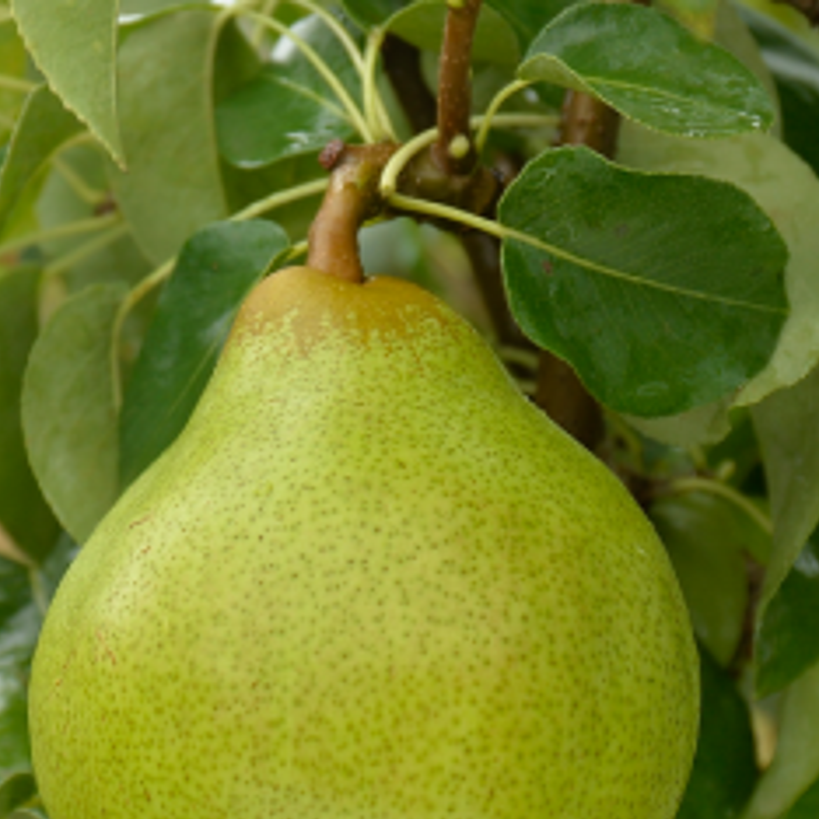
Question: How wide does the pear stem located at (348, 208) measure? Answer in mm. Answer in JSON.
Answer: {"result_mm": 7}

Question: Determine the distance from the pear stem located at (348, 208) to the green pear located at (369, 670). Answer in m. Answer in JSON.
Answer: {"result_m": 0.071}

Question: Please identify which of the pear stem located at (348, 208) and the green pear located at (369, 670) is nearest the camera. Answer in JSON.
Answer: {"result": "green pear"}

